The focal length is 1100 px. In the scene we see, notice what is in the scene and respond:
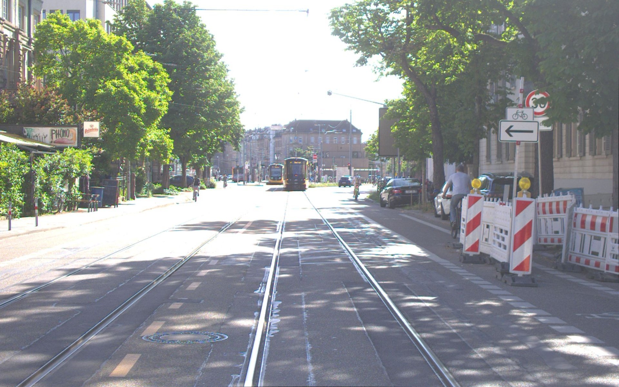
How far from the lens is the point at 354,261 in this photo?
1926cm

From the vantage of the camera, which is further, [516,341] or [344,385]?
[516,341]

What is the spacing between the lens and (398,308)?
41.7 feet

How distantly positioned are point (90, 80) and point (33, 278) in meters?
45.6

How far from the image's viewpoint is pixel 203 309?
12249 mm

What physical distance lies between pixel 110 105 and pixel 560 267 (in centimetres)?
4136

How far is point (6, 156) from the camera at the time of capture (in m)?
38.6

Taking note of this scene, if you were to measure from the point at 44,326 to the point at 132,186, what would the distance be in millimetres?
54303

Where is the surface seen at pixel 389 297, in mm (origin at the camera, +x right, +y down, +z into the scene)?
(1037, 1352, 13980)

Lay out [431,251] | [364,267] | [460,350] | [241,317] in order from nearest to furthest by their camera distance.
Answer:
[460,350] < [241,317] < [364,267] < [431,251]

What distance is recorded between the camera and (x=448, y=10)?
90.3 feet

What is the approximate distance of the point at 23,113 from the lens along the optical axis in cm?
5386

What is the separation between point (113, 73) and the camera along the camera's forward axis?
2443 inches

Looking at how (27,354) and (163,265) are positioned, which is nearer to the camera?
(27,354)

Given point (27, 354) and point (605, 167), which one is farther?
point (605, 167)

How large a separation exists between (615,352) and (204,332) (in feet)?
12.4

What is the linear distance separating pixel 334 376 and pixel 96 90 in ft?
172

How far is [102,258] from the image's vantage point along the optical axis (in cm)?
1958

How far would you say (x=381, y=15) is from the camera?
136 feet

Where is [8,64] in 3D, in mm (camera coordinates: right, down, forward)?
(-15738, -6552, 58125)

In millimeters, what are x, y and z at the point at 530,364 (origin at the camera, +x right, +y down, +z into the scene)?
(1848, 1439, 9138)

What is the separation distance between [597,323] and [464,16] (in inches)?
650

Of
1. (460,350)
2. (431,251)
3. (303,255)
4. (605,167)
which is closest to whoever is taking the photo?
(460,350)
